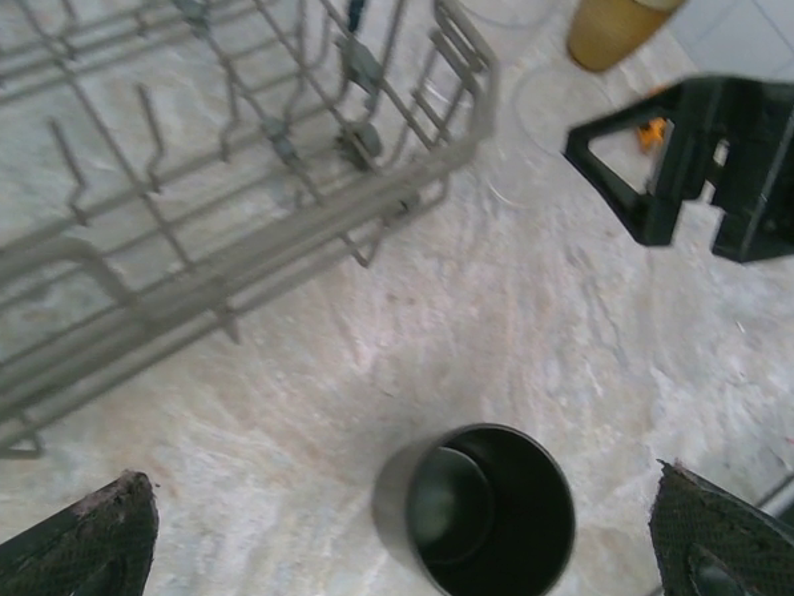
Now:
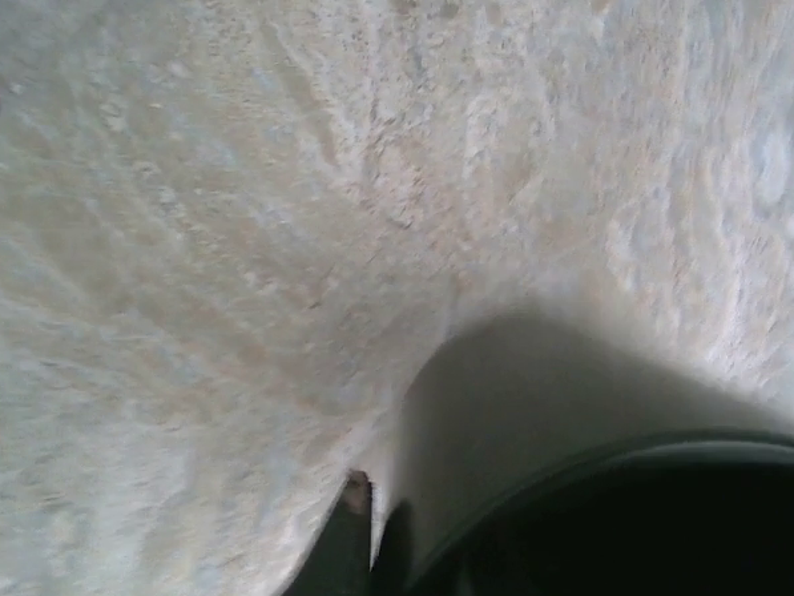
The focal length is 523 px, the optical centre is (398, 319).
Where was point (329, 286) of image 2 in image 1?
[353, 421]
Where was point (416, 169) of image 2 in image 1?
[395, 369]
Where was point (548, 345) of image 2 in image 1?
[455, 453]
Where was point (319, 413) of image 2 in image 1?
[346, 484]
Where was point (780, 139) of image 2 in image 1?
[554, 363]
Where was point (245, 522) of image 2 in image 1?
[304, 542]
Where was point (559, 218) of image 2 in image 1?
[459, 394]
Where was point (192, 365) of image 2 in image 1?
[284, 457]
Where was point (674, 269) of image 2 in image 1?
[512, 420]
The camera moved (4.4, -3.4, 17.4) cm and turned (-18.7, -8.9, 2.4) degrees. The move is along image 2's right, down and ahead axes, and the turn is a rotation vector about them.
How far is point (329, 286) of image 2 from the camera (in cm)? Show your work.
Match in image 1: (353, 421)
Lens distortion: small
Corrected for the turn = (353, 421) rotated by (18.7, 8.9, -2.4) degrees = (436, 248)
Parallax in x = 436 - 329 = 107 px
Pixels from centre = 436 - 398 = 38 px
Depth = (focal length * move right - pixels from centre * move ahead) / parallax = (523 * 4.4 - 38 * 17.4) / 107 = (2301.2 - 661.2) / 107 = 1640 / 107 = 15.3 cm
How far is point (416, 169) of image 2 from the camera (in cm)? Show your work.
Match in image 1: (395, 369)
Lens distortion: small
Corrected for the turn = (395, 369) rotated by (18.7, 8.9, -2.4) degrees = (477, 194)
Parallax in x = 477 - 416 = 61 px
Pixels from centre = 477 - 398 = 79 px
Depth = (focal length * move right - pixels from centre * move ahead) / parallax = (523 * 4.4 - 79 * 17.4) / 61 = (2301.2 - 1374.6) / 61 = 926.6 / 61 = 15.2 cm
